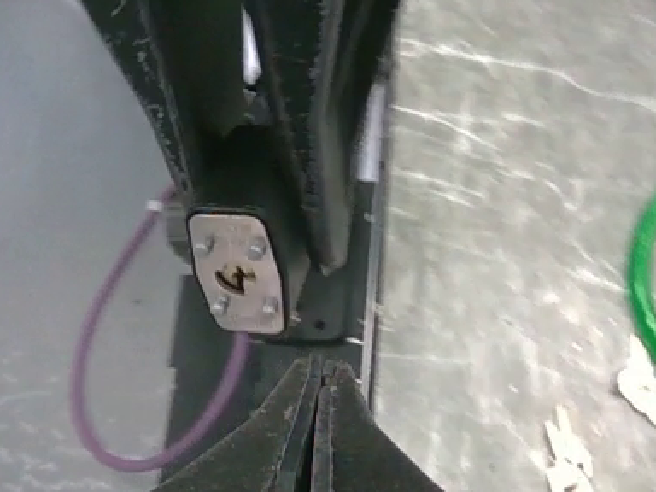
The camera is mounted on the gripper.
Measured in 3D, the distance from pixel column 646, row 467 to pixel column 195, row 77 is 349 millimetres.
Pixel column 409, row 188 has a depth from the camera of 501 millimetres.
The range from the camera to pixel column 76, row 262 is 531 millimetres.
Pixel column 173, row 460 is at a depth of 441 millimetres.
From the look of it, pixel column 195, row 77 is 138 millimetres from the camera.
The nearer to the camera, of pixel column 597, row 209 and pixel column 646, row 467, is pixel column 646, row 467.
